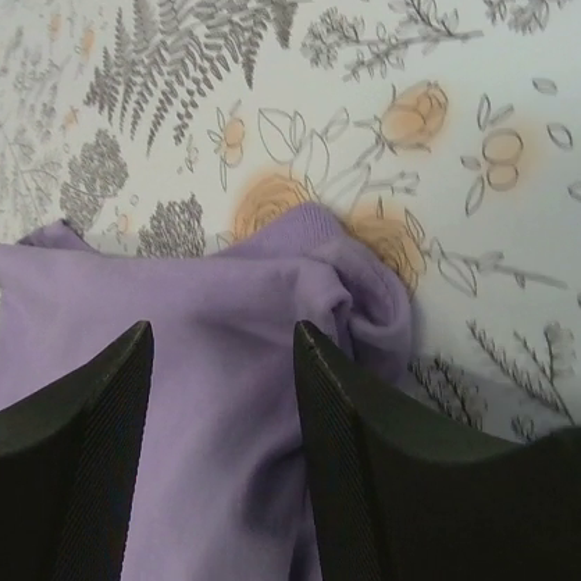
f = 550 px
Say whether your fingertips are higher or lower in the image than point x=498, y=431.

higher

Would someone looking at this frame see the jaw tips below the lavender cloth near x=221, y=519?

no

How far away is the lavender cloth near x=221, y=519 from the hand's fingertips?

52 mm

